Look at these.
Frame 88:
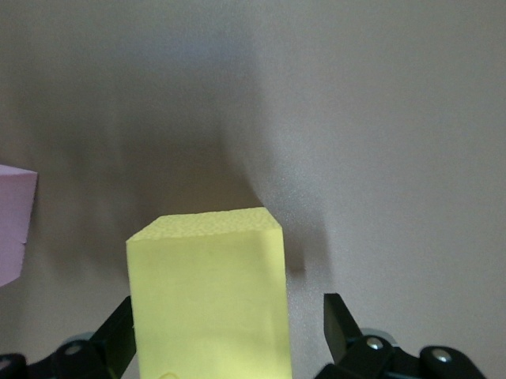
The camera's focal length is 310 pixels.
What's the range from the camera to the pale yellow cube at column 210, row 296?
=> 11.4 centimetres
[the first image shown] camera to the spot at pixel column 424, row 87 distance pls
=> 17.8 centimetres
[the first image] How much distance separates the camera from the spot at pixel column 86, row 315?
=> 17.1 centimetres
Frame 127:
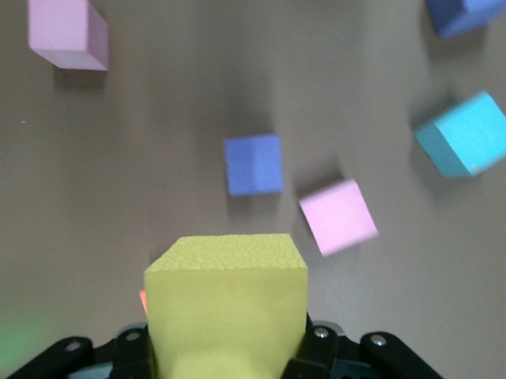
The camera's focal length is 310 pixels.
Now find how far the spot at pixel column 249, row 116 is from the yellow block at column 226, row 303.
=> 30.5 centimetres
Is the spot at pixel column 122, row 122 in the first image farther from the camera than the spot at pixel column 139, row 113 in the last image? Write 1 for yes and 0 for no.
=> 0
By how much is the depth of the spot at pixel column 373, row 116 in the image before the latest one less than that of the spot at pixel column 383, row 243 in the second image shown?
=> 19.8 centimetres
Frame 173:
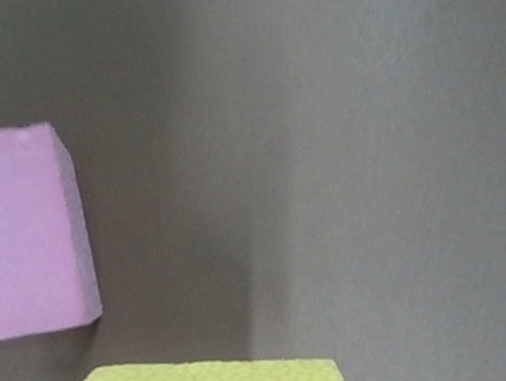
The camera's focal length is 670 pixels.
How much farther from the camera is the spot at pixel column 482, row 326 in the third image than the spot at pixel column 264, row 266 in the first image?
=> 13.4 centimetres
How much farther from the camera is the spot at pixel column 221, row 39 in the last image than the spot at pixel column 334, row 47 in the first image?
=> 8.7 centimetres
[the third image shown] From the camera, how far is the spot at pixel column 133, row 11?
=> 25.9 centimetres
